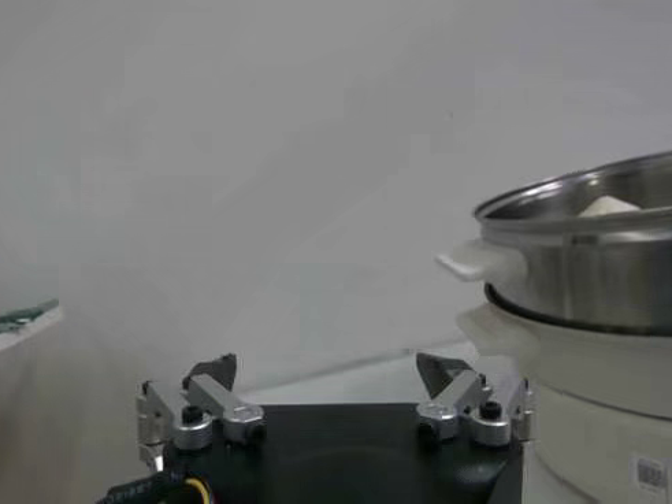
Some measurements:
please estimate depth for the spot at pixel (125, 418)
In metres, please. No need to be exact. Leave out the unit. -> 0.70
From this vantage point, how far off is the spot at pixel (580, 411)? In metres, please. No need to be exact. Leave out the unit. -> 0.31
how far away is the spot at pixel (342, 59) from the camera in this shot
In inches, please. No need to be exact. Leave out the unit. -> 25
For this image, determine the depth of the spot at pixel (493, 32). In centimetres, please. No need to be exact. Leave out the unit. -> 63
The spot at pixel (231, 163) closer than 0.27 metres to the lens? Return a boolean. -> false
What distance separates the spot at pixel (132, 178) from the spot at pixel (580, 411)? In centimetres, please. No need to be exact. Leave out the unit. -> 61
